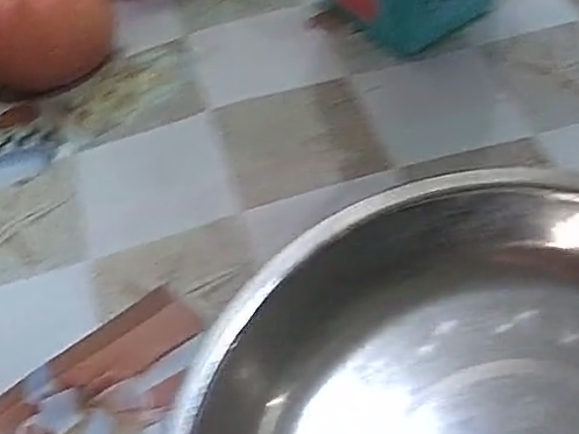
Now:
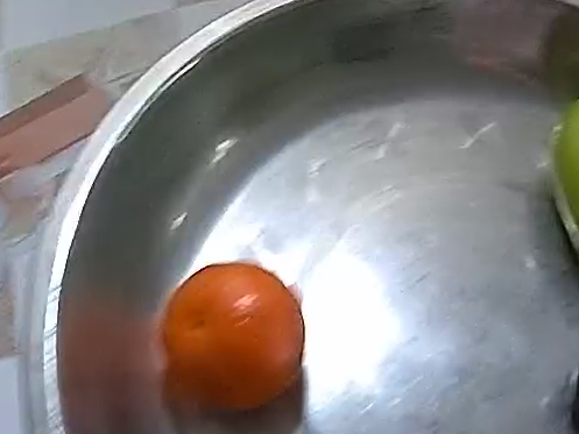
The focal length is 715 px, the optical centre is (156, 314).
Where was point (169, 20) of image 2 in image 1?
[238, 226]
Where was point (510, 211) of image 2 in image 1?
[541, 392]
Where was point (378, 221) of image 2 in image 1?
[431, 416]
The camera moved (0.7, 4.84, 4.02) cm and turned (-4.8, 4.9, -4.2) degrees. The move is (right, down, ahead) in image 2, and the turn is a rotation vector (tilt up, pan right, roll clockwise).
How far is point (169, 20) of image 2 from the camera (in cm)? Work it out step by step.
Same point in image 1: (238, 226)
Lens distortion: too large to triangulate
Depth ≈ 24.4 cm
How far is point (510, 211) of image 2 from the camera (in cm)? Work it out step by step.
Same point in image 1: (541, 392)
Lens distortion: too large to triangulate
Depth ≈ 19.4 cm
